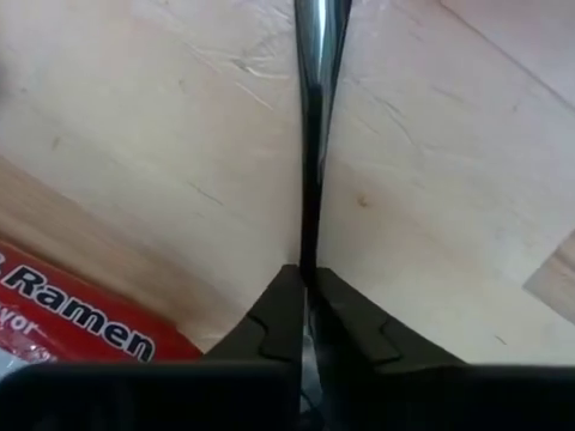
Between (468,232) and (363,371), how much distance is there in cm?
6.4

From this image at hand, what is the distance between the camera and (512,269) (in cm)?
11.3

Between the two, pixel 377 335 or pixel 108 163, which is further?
pixel 108 163

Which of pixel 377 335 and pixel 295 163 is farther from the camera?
pixel 295 163

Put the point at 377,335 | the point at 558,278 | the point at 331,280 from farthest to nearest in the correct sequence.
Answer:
the point at 558,278
the point at 331,280
the point at 377,335

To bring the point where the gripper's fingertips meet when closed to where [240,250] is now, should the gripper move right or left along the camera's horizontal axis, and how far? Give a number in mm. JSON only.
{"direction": "left", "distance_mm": 20}

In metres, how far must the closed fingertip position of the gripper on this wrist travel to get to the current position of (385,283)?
0.02

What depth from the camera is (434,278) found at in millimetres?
113

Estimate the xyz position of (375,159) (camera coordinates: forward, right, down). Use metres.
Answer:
(0.105, 0.023, -0.015)

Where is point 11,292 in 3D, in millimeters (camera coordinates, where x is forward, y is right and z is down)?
(86, -63, 18)

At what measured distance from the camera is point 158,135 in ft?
0.34

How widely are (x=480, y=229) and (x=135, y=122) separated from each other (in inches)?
3.87

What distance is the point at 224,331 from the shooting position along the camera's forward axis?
0.12 metres

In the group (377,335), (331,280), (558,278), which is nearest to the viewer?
(377,335)

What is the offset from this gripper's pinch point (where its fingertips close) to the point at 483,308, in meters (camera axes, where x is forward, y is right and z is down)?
(0.007, 0.051, 0.008)

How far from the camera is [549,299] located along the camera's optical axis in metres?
0.12

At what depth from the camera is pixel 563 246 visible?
0.365 ft

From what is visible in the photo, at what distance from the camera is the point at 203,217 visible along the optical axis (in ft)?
0.36

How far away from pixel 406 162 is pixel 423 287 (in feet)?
0.12

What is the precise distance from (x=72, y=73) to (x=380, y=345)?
0.10 metres

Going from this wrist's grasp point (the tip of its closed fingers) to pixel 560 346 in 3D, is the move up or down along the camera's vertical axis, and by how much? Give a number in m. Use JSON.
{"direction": "down", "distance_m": 0.020}

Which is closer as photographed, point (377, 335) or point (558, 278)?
point (377, 335)

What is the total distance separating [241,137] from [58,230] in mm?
59

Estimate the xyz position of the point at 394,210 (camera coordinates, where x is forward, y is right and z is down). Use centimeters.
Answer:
(10.8, 2.9, -0.1)

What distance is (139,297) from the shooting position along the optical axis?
11.4cm

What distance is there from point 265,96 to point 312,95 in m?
0.01

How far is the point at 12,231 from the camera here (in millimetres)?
109
